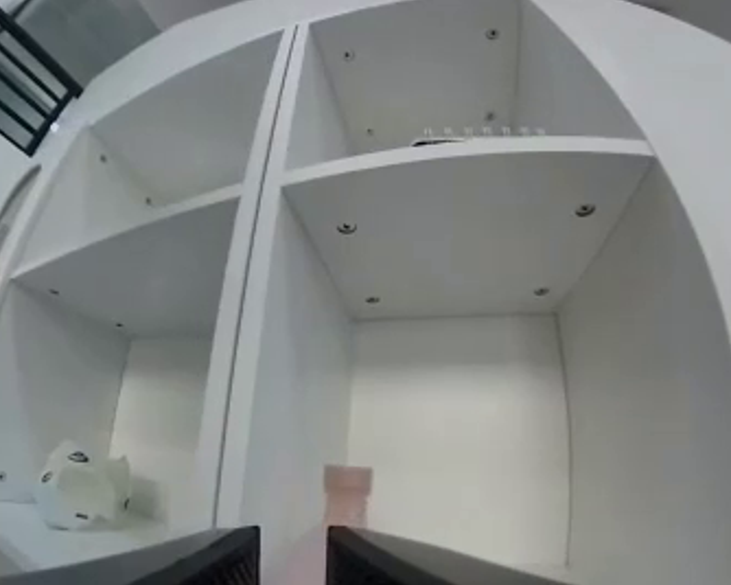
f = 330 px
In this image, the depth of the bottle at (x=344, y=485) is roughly 6.8 in.
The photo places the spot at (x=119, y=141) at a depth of 20.1 in.
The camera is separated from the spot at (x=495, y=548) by 11.3 in.
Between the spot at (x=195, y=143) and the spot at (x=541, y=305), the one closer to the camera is the spot at (x=541, y=305).
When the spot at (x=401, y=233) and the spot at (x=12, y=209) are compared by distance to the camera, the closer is the spot at (x=401, y=233).
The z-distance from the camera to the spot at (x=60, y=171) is 16.3 in.
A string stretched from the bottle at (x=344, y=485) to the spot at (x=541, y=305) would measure 12.7 in.
